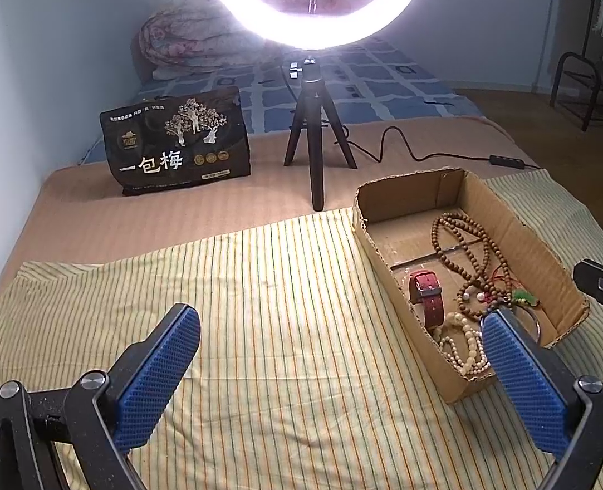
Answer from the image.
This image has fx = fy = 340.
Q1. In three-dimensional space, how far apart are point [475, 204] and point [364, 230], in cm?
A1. Close to 17.9 centimetres.

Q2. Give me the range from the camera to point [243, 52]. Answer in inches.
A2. Looks like 40.9 inches.

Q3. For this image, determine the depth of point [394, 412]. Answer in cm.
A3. 26.8 centimetres or so.

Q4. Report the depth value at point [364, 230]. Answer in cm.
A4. Estimated at 34.5 centimetres.

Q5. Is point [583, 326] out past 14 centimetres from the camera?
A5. Yes.

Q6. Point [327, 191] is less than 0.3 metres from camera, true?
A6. No.

